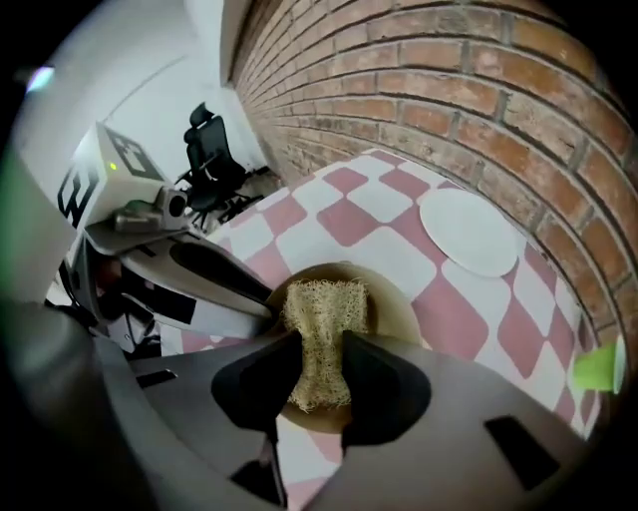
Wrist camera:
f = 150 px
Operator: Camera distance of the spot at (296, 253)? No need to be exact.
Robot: Close to 0.20 meters.
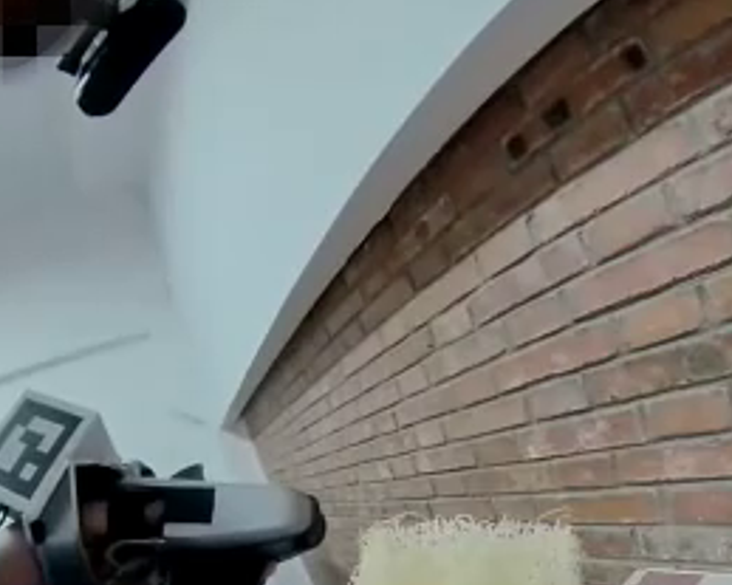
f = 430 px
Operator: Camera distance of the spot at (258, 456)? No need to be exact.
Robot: Close to 2.47 meters.
